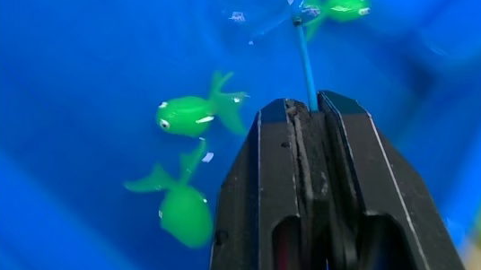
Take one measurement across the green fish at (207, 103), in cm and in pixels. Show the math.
Actual size ~ 3.8 cm
Endpoints: (159, 106), (243, 101)
Apparent size = sqrt((243 - 159)**2 + (106 - 101)**2) = 84 px
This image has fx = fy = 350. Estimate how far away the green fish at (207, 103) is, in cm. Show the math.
Depth = focal length * actual size / apparent size = 350 * 3.8 / 84 = 15.8 cm
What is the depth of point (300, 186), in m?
0.063
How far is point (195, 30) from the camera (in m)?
0.182
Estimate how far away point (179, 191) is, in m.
0.143
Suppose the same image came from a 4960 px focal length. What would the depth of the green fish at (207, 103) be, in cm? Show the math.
Depth = focal length * actual size / apparent size = 4960 * 3.8 / 84 = 224.4 cm
